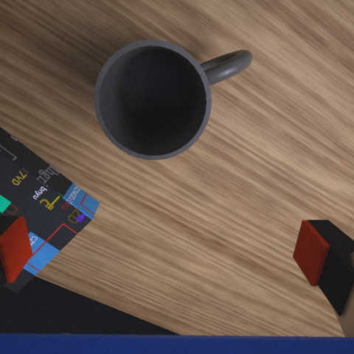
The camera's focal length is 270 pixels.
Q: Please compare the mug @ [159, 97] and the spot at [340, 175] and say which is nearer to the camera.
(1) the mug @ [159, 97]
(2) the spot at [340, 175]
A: 1
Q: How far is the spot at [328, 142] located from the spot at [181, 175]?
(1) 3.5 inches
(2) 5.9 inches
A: 2
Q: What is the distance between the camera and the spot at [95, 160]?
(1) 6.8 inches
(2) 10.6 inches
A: 2
